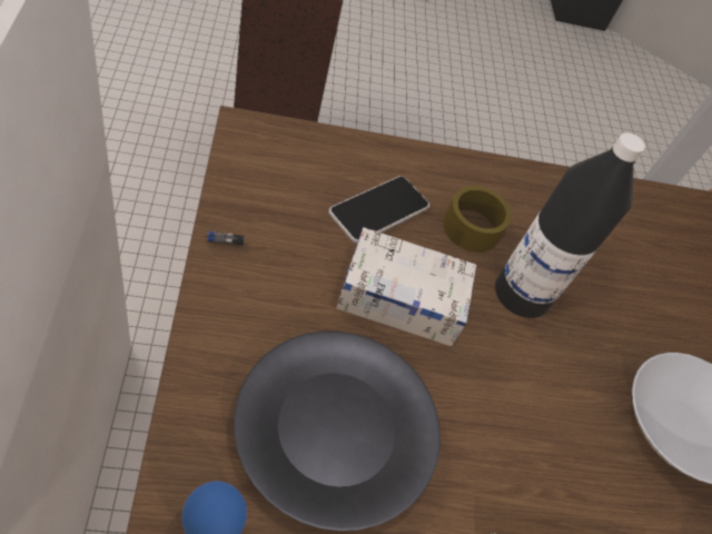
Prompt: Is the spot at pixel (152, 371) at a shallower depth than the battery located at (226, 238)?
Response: nope

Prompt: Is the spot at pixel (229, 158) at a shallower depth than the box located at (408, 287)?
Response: nope

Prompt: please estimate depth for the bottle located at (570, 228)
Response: 83.5cm

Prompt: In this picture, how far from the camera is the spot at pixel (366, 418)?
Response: 84.0cm

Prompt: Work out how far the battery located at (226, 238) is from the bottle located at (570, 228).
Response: 45.6cm

